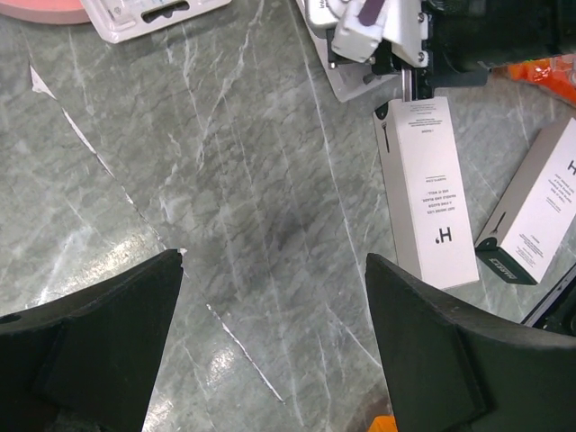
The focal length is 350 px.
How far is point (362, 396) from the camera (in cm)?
30.3
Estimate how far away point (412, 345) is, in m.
0.09
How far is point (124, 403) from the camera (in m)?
0.10
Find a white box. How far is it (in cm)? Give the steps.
Position in the image: (415, 132)
Endpoints: (388, 199), (462, 187)
Span in the image = sqrt((462 - 388)^2 + (199 - 187)^2) = 75 px
Actual span ≈ 6.4 cm
Depth = focal length * actual span / span in the image = 350 * 6.4 / 75 = 29.9 cm
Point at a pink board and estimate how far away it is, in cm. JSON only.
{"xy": [55, 13], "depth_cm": 24.1}
